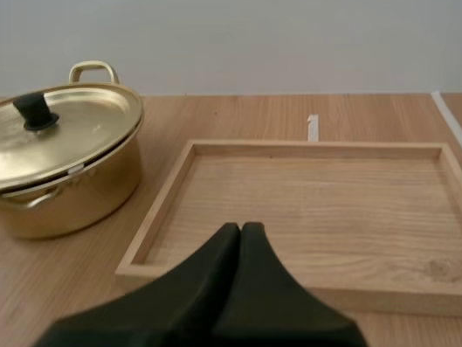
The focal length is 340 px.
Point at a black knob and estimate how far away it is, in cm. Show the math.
Location: (32, 107)
Edge pixels: (28, 94), (44, 128)
Apparent span = sqrt((44 - 28)^2 + (128 - 94)^2) = 38 px
Actual span: about 3.0 cm
Distance from the camera = focal length * actual span / apparent span = 340 * 3.0 / 38 = 26.8 cm
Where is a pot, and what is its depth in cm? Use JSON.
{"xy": [70, 158], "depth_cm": 25.4}
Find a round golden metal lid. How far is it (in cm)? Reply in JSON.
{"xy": [99, 114], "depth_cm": 31.1}
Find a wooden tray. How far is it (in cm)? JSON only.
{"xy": [378, 226], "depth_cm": 26.7}
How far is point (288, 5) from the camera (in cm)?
40.8
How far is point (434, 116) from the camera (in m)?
0.411
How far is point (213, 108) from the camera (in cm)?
45.6
